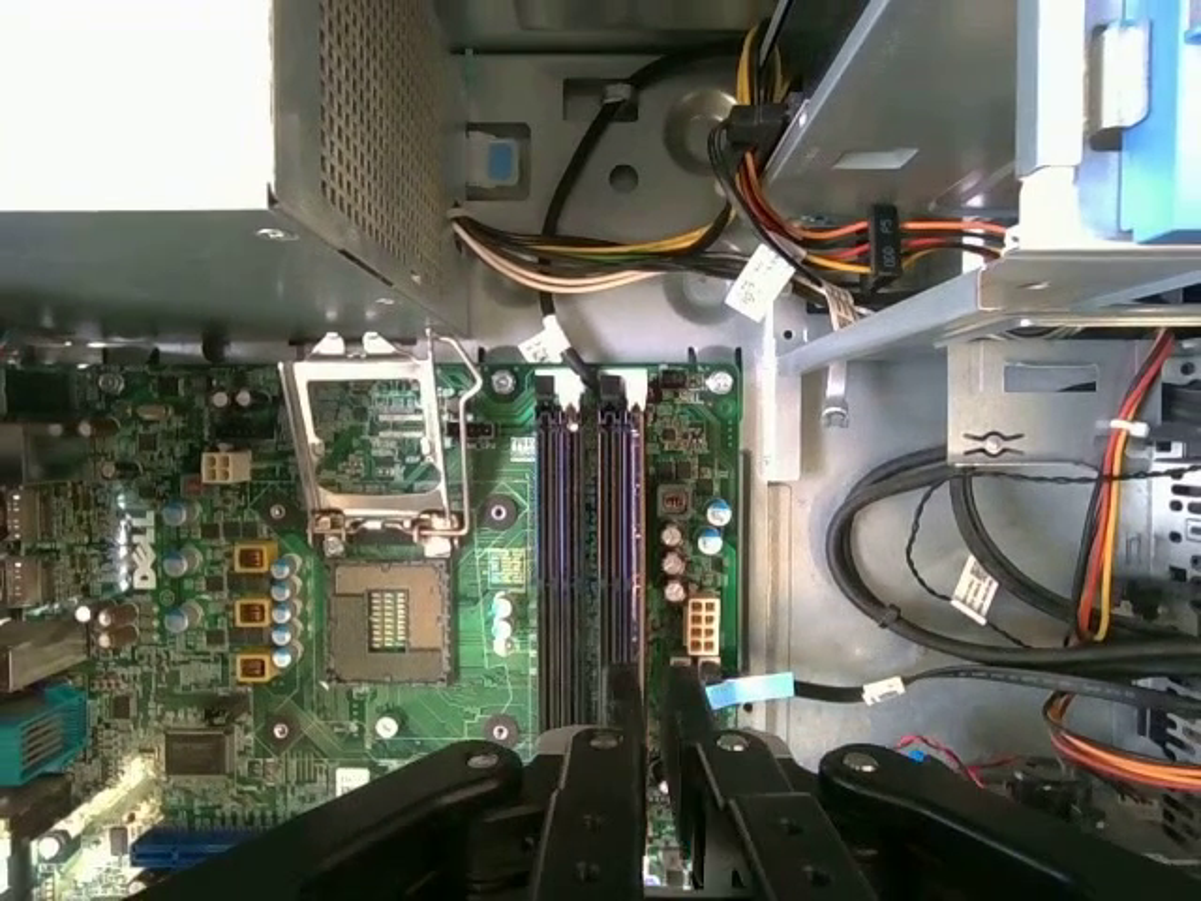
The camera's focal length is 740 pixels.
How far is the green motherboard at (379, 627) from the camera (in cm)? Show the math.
True size: about 22.0 cm
Opposite edges: (86, 632), (739, 622)
Size in the image = sqrt((739 - 86)^2 + (632 - 622)^2) = 653 px
Depth = focal length * true size / size in the image = 740 * 22.0 / 653 = 24.9 cm
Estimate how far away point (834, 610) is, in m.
0.27
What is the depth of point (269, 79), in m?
0.10
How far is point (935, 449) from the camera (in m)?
0.25
